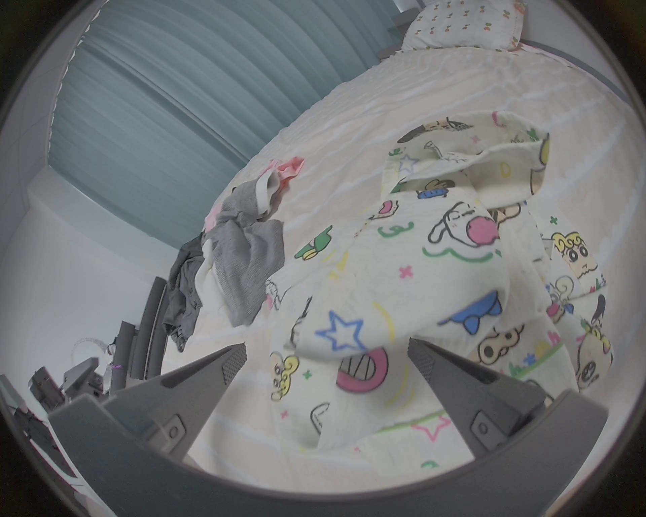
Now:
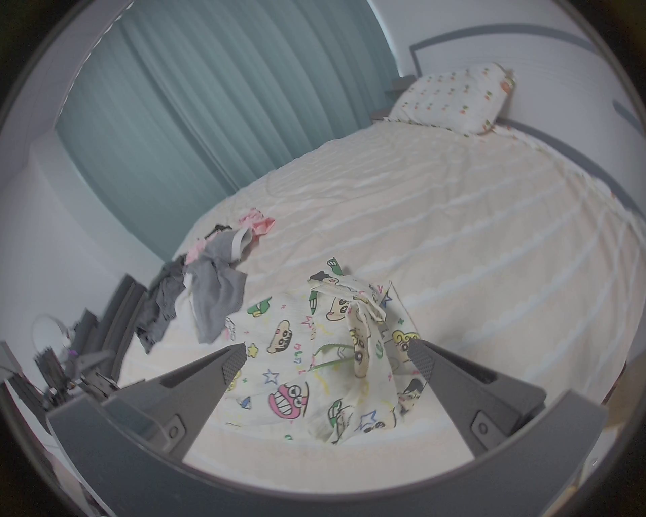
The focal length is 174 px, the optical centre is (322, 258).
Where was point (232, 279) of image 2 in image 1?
[265, 232]
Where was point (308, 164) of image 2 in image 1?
[325, 107]
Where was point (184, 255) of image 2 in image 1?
[203, 231]
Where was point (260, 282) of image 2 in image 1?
[304, 224]
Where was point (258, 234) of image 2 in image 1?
[287, 177]
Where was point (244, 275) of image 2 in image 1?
[280, 223]
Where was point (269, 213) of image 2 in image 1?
[295, 155]
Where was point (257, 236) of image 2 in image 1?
[286, 180]
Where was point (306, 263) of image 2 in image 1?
[369, 180]
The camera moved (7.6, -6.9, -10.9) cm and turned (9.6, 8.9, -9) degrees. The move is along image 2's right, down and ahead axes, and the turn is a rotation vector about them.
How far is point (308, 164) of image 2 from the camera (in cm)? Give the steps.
Same point in image 1: (325, 107)
Lens distortion: too large to triangulate
Depth ≈ 84.1 cm
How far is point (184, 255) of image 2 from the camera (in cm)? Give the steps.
Same point in image 1: (203, 231)
Lens distortion: too large to triangulate
Depth ≈ 58.0 cm
